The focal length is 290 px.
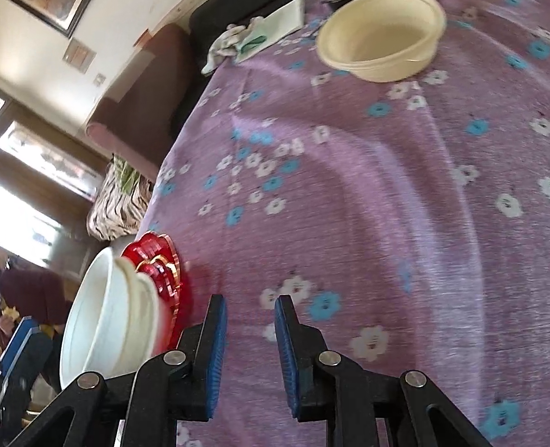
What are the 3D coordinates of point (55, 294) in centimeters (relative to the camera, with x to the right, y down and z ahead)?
(-107.8, 35.1, 107.0)

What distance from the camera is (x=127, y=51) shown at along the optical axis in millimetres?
1755

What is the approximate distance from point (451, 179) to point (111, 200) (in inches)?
97.07

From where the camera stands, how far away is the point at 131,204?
1778mm

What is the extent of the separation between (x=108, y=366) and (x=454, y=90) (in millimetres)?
369

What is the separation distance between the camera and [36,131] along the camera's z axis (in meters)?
2.292

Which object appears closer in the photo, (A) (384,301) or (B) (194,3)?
(A) (384,301)

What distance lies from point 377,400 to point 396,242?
127 millimetres

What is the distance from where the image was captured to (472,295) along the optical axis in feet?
0.426

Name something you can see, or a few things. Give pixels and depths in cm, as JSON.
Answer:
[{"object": "cream bowl", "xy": [382, 36], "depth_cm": 27.0}, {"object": "purple floral tablecloth", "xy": [415, 196], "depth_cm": 17.7}]

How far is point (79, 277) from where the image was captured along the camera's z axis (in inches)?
100.69

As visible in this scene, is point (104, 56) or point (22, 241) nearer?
point (104, 56)

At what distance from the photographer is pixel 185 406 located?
5.9cm

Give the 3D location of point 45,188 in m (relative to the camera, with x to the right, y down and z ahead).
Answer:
(-2.496, -0.400, 2.372)

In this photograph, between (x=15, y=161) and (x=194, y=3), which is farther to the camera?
(x=15, y=161)

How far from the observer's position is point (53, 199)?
243.9 centimetres

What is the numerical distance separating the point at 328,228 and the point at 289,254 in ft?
0.130

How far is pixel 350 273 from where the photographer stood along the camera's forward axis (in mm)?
194
